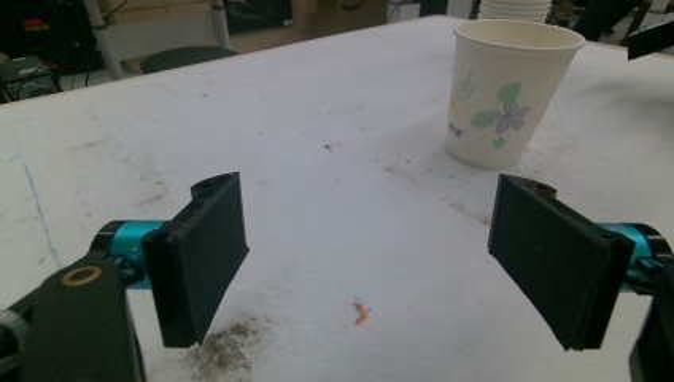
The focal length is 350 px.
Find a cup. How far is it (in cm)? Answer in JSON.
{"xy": [514, 54], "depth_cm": 18.6}
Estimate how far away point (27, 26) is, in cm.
182.1
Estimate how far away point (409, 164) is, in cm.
23.8
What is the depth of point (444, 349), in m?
0.132
